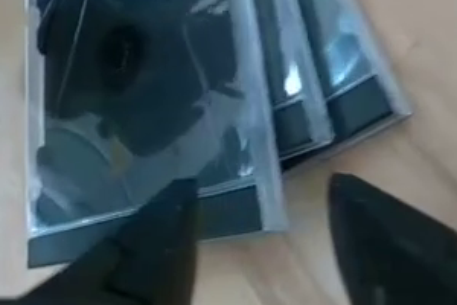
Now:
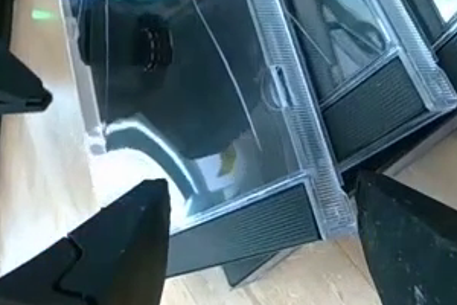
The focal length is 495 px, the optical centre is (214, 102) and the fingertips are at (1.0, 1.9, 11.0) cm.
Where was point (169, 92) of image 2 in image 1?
[132, 96]
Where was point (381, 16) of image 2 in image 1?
[299, 71]
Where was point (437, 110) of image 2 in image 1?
[318, 142]
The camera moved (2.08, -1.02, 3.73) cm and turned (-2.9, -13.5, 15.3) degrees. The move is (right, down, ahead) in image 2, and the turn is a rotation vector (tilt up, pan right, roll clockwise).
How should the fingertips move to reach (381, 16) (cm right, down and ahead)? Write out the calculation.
Same point in image 1: (299, 71)
Lens distortion: small
Without the rotation = (299, 71) rotated by (2.9, 13.5, -15.3) degrees = (410, 4)
Shift in x = 410 - 381 = 29 px
Pixels from centre = 410 - 214 = 196 px
Depth = (focal length * move right - pixels from centre * move ahead) / shift = (495 * 2.08 - 196 * 3.73) / 29 = (1029.6 - 731.08) / 29 = 298.52 / 29 = 10.3 cm
Right of the camera = (x - centre x) * depth / focal length = (381 - 214) * 10.3 / 495 = 3.5 cm
Down from the camera = (y - centre y) * depth / focal length = (16 - 102) * 10.3 / 495 = -1.8 cm
Offset = (right, down, depth) - fingertips = (3.5, -1.8, 10.3) - (1.0, 1.9, 11.0) = (2.5, -3.7, -0.7) cm
Between the fingers? no
